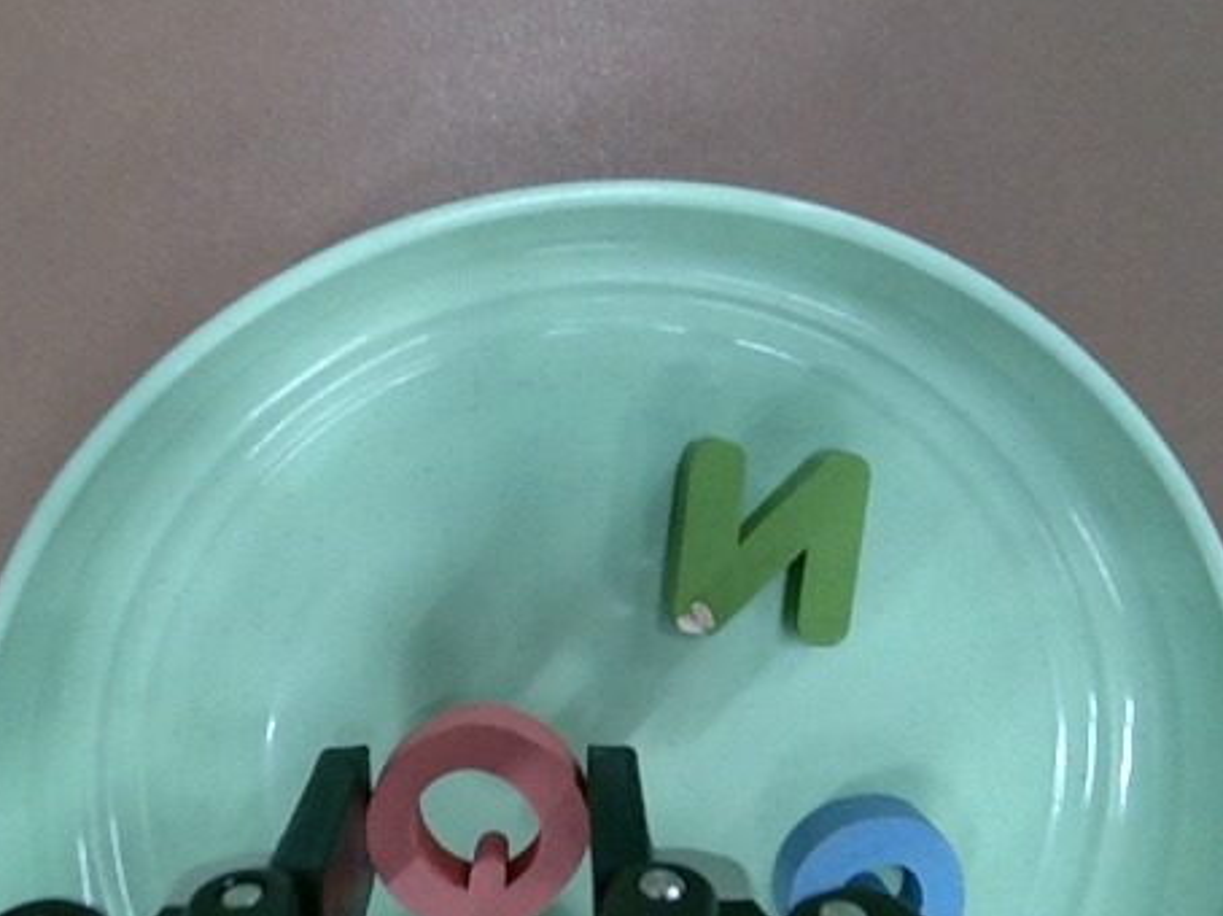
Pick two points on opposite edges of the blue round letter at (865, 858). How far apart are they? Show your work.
Actual size ≈ 3.0 cm
Opposite edges: (781, 848), (960, 871)
Size in pixels = sqrt((960 - 781)^2 + (871 - 848)^2) = 180 px
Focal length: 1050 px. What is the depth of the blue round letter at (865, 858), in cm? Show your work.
Distance from the camera = focal length * actual size / size in pixels = 1050 * 3.0 / 180 = 17.5 cm
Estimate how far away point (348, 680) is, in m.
0.174
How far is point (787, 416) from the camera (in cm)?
16.9
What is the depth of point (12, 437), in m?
0.168
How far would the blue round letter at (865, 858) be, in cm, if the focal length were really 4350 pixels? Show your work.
Distance from the camera = focal length * actual size / size in pixels = 4350 * 3.0 / 180 = 72.5 cm
